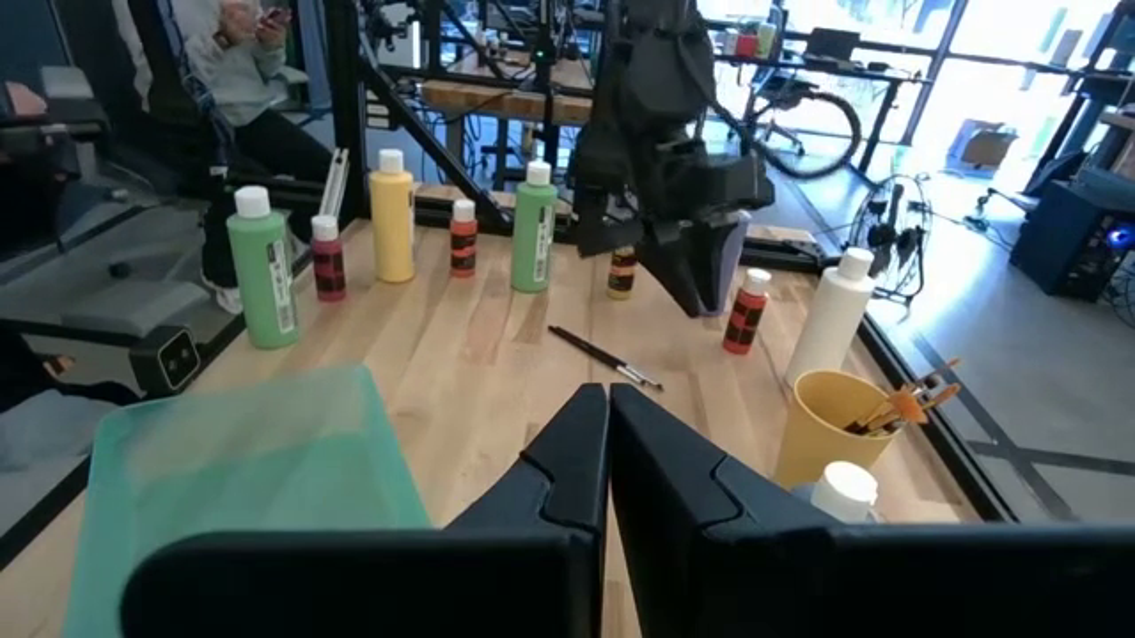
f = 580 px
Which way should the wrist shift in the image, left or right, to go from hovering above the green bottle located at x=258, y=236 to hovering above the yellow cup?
Right

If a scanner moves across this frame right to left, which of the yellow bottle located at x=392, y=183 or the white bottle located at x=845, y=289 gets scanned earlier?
The white bottle

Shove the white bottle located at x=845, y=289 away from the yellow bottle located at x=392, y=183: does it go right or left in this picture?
Right

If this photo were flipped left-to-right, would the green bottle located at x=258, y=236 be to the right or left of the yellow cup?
Right

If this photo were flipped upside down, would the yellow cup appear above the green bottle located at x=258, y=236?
Yes

